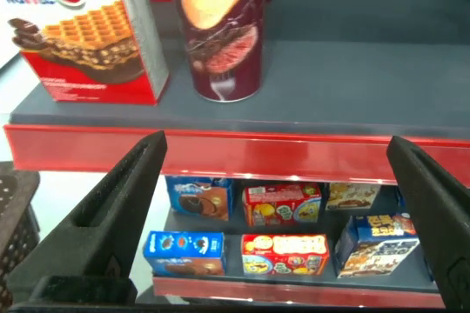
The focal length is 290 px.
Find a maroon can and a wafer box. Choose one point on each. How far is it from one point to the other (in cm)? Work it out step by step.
Maroon can: pixel (224, 48), depth ≈ 21.3 cm
Wafer box: pixel (90, 43), depth ≈ 20.7 cm
Gap across the image ≈ 9.8 cm
Depth gap = 21.3 − 20.7 = 0.6 cm
Total distance = √(gap across the image² + depth gap²) = √(9.8² + 0.6²) = 9.8 cm
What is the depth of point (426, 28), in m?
0.33
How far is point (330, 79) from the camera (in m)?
0.27
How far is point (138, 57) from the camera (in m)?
0.21
